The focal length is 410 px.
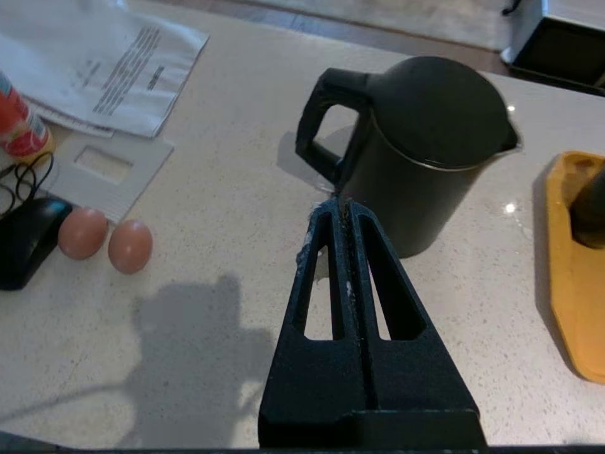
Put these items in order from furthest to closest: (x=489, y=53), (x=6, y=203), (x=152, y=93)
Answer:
(x=489, y=53) → (x=152, y=93) → (x=6, y=203)

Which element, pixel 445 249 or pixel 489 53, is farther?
pixel 489 53

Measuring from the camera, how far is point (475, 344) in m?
0.440

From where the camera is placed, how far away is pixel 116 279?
45.2cm

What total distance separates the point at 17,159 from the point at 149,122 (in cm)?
16.5

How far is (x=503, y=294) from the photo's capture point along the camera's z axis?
0.468 metres

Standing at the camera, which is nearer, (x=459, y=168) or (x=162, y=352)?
(x=459, y=168)

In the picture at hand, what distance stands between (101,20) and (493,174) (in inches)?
24.20

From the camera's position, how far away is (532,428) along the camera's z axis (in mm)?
406

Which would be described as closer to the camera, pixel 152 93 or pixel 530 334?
pixel 530 334

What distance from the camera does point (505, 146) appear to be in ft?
1.081

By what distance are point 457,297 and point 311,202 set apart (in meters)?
0.206

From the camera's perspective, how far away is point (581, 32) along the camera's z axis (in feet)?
5.040

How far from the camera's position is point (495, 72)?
5.593 ft

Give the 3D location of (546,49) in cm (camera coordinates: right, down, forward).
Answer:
(99.1, -72.3, 162.9)

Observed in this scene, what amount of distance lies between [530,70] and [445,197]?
5.704ft

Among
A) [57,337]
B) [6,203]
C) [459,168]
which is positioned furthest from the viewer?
[6,203]

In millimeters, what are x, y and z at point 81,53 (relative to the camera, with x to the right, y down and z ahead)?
(-319, -250, 579)

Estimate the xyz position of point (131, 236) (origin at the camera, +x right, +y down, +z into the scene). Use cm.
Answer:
(-18.6, 1.0, 43.6)

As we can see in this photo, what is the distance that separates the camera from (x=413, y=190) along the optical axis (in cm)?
35.4

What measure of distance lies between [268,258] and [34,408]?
0.276 metres

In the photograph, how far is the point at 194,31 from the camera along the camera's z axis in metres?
0.613

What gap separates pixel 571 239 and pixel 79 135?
2.116 feet
